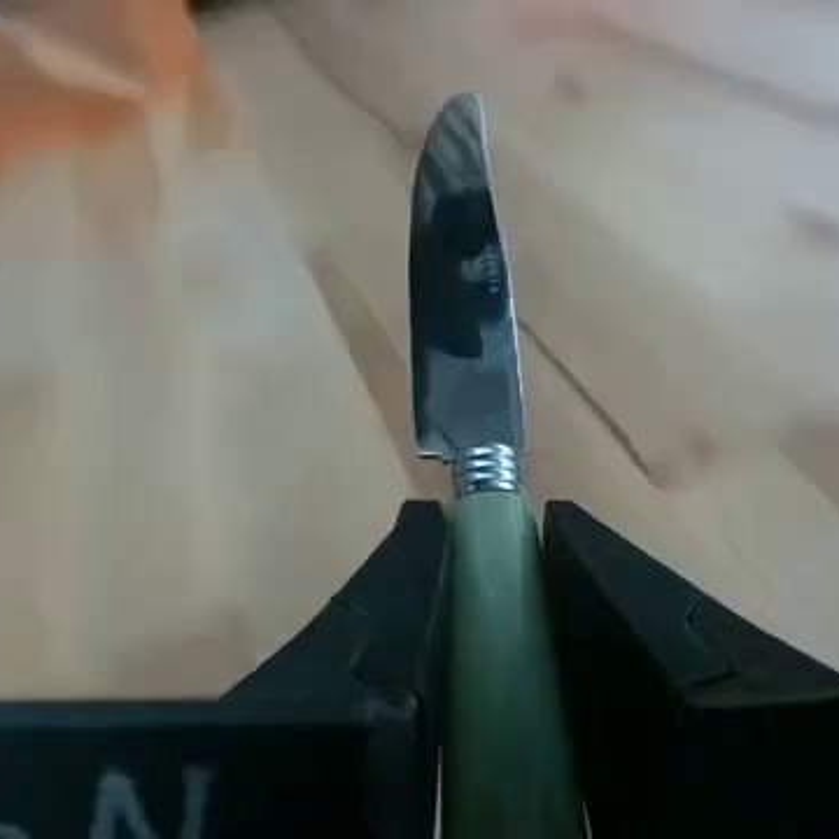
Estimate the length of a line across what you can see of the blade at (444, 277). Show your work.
Physical size ≈ 1.7 cm
Endpoints: (411, 280), (506, 272)
Apparent size = √((506 − 411)² + (280 − 272)²) = 95 px
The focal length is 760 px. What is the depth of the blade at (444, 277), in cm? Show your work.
Distance = focal length × physical size / apparent size = 760 × 1.7 / 95 = 13.6 cm
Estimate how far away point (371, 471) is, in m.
0.18
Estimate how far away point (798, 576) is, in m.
0.13
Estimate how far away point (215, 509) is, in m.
0.18
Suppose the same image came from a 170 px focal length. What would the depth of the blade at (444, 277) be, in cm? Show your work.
Distance = focal length × physical size / apparent size = 170 × 1.7 / 95 = 3.0 cm
